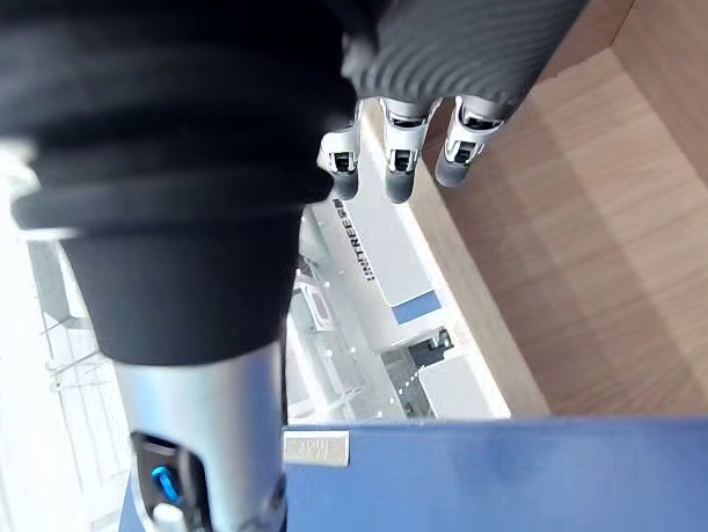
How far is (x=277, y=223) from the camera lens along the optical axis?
0.058m

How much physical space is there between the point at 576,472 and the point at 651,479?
2.2cm

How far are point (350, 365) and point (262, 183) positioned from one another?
0.226 meters

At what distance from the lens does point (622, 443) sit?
4.80 inches

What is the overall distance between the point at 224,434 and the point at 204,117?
0.190 ft

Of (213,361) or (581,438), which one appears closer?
(213,361)

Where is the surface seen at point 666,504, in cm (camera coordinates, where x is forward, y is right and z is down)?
(11.1, 10.2, 7.8)

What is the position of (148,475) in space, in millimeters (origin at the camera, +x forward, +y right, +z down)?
(77, -47, 48)

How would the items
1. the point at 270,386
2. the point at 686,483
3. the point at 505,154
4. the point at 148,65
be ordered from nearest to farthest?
1. the point at 148,65
2. the point at 270,386
3. the point at 686,483
4. the point at 505,154

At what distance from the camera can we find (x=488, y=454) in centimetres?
13.7

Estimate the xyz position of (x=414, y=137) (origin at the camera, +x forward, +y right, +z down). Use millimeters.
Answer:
(151, 26, -55)

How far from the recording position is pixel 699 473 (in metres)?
0.110

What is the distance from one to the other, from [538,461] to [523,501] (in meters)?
0.015

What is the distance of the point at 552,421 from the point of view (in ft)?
0.443

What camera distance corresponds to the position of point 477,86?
0.273 feet

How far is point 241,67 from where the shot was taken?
0.047 metres

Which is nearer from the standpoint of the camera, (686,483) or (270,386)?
(270,386)

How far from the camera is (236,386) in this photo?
0.067 meters

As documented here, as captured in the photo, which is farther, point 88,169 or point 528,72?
point 528,72

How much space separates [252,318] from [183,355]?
0.044 ft

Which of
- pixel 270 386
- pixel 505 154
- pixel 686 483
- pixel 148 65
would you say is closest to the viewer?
pixel 148 65

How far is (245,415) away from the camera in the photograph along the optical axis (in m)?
0.069
